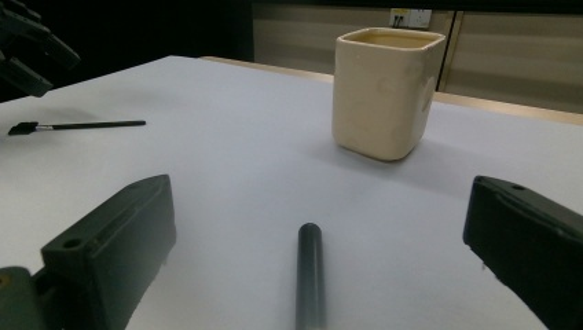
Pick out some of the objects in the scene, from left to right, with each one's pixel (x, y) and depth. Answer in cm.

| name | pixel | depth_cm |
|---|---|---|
| black paintbrush | [22, 128] | 37.7 |
| black stick | [310, 308] | 15.8 |
| beige ceramic cup | [385, 79] | 24.8 |
| white power outlet | [418, 18] | 128.0 |

